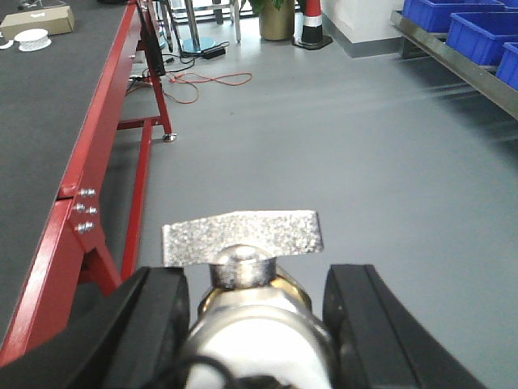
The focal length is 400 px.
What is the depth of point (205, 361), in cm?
9.1
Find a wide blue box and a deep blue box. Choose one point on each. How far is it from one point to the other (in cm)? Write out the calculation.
Wide blue box: pixel (507, 69), depth ≈ 175.4 cm
Deep blue box: pixel (479, 34), depth ≈ 195.1 cm
Offset across the image ≈ 22.1 cm
Depth offset = 195.1 − 175.4 = 19.7 cm
Straight-line distance = √(offset across the image² + depth offset²) = √(22.1² + 19.7²) = 29.6 cm
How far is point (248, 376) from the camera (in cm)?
8.7
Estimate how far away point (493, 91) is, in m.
1.827
